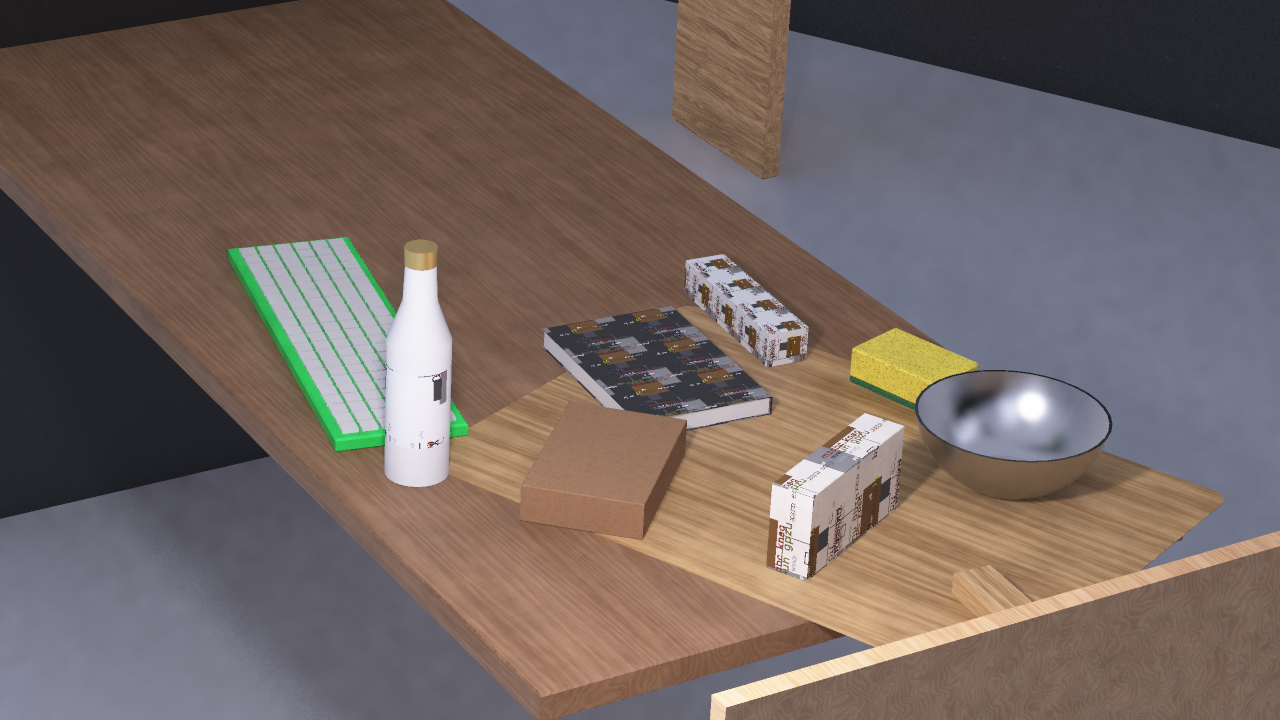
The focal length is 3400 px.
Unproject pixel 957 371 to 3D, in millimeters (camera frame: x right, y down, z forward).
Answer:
(310, 11, 3323)

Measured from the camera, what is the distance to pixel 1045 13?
5.720 meters

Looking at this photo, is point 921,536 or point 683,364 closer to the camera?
point 921,536

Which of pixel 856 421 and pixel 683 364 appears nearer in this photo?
pixel 856 421

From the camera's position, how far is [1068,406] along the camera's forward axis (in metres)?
3.243

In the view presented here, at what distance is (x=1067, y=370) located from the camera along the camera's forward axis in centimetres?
484.3

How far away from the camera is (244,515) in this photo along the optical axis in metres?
4.361

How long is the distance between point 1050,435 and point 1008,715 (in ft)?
1.905

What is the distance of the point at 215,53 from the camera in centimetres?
406.7

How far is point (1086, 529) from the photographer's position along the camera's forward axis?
10.275 ft

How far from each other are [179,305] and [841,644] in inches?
42.23

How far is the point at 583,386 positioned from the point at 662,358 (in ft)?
0.279

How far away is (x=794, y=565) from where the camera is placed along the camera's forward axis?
9.916ft

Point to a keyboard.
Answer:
[328, 332]

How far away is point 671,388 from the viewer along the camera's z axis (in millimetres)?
3301

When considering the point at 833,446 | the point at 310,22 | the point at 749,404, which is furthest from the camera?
the point at 310,22

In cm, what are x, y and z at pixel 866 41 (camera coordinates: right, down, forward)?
(39.3, -55.3, 591.0)

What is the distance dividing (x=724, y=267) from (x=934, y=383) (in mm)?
357
